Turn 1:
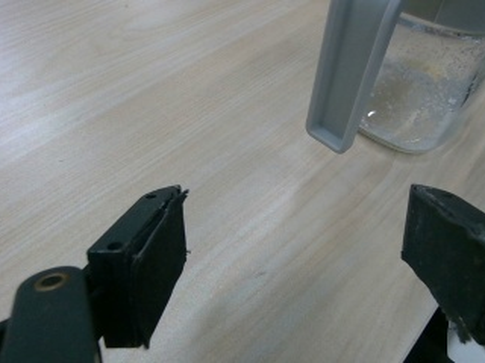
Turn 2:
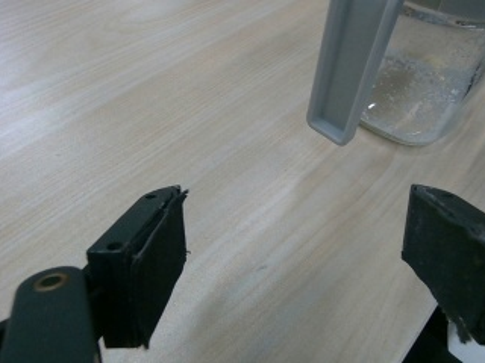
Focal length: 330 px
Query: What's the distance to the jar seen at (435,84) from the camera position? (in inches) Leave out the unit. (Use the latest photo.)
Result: 5.3
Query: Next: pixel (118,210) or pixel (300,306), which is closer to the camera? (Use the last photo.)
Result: pixel (300,306)
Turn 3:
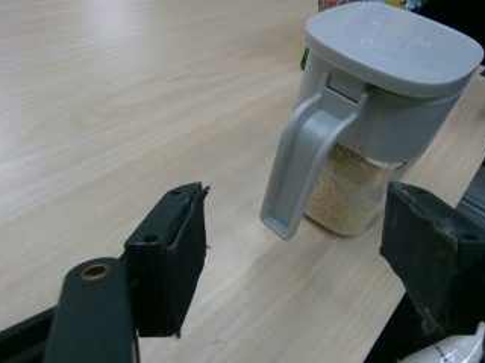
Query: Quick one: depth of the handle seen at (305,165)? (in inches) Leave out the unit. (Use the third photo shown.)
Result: 5.9
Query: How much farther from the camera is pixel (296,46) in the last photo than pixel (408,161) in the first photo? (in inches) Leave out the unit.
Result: 9.6
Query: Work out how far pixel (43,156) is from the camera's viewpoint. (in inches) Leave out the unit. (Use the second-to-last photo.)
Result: 6.8
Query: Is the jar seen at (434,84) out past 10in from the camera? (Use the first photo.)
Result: No
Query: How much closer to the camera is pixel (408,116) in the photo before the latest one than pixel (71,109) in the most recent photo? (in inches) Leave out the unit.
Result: 4.7
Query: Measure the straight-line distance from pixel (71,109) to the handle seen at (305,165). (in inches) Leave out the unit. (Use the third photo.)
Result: 8.3
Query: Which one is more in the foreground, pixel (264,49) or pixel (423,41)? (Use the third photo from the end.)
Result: pixel (423,41)
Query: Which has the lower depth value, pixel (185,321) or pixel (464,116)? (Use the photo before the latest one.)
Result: pixel (185,321)
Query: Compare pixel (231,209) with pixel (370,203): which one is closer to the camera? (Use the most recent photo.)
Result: pixel (370,203)
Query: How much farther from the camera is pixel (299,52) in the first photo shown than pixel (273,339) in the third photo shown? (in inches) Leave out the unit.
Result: 2.3
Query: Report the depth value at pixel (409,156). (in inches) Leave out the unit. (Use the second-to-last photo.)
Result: 6.4
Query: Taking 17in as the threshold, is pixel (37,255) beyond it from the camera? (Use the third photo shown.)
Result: No
